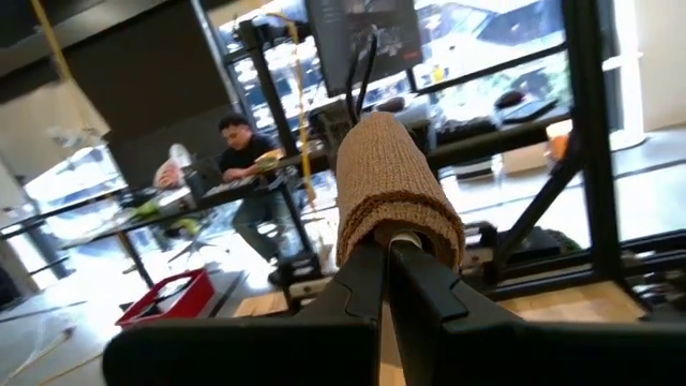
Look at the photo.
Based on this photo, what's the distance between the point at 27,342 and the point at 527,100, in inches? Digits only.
161.6
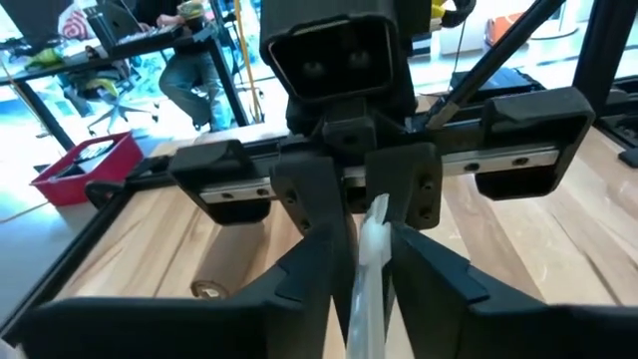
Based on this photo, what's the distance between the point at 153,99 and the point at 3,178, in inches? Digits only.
55.3
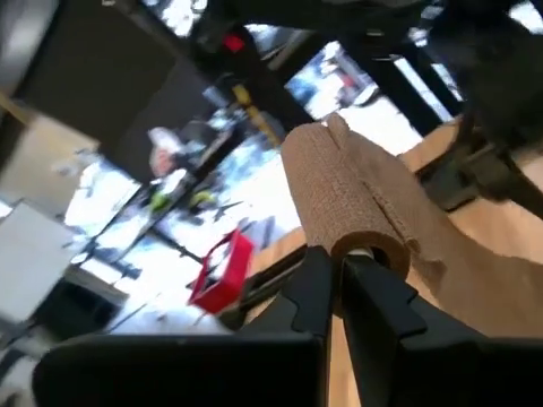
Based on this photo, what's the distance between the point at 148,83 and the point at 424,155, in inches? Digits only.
128.7
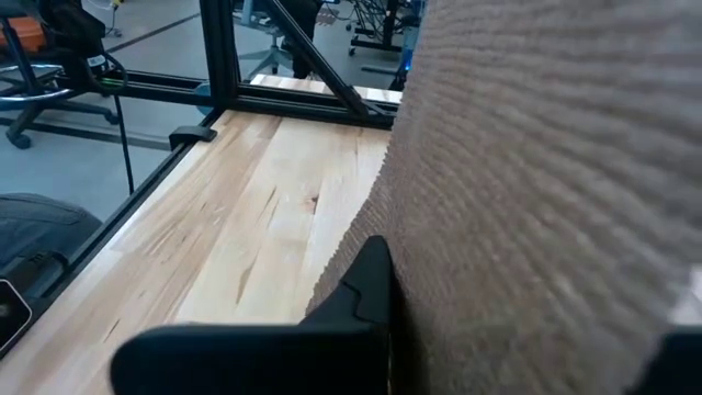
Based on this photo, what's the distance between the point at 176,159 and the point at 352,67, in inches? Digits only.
112.3
